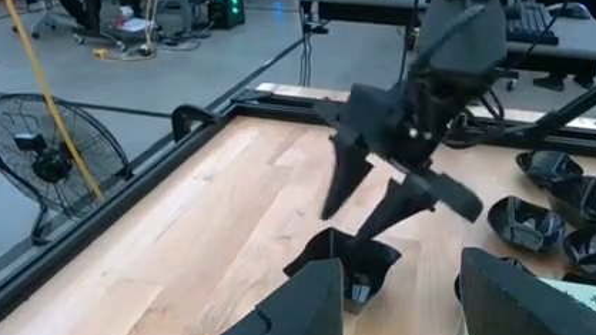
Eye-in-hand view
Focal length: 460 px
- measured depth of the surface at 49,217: 2200 mm.
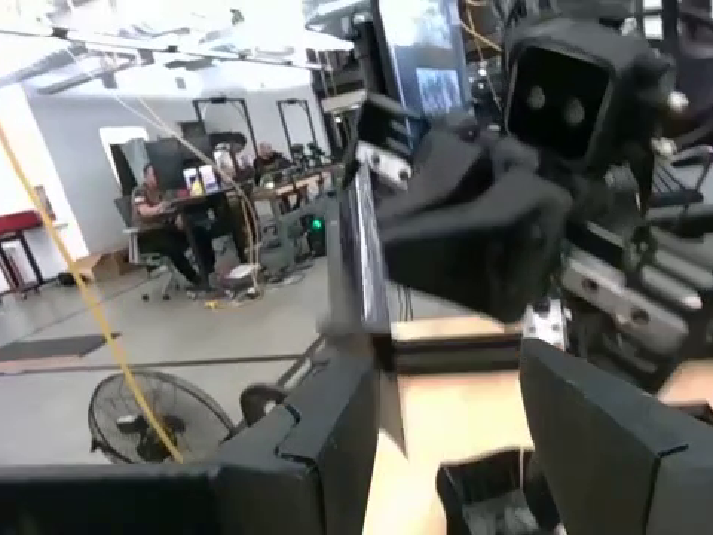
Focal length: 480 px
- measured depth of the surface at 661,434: 59 mm.
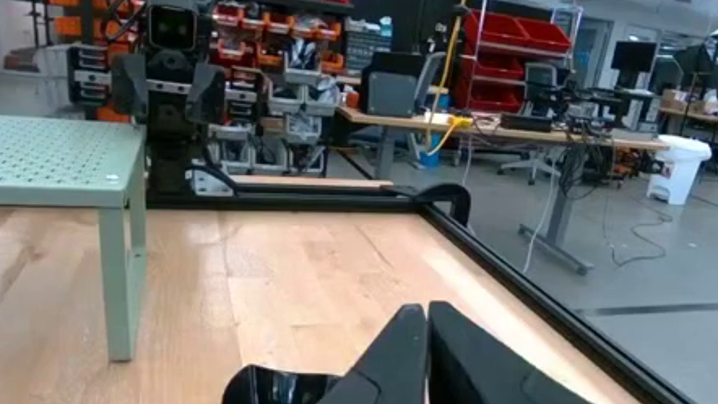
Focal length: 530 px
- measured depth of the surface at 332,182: 905 mm.
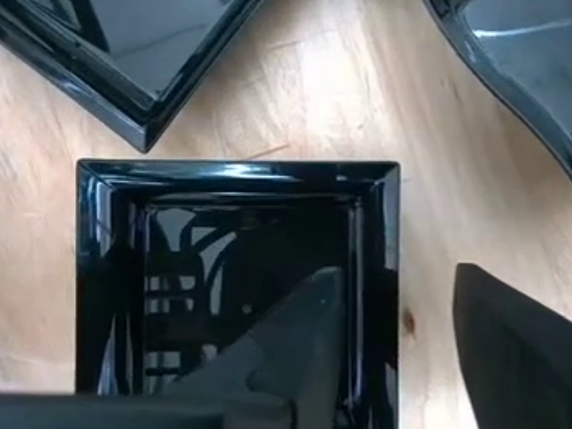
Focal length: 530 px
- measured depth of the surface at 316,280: 97 mm.
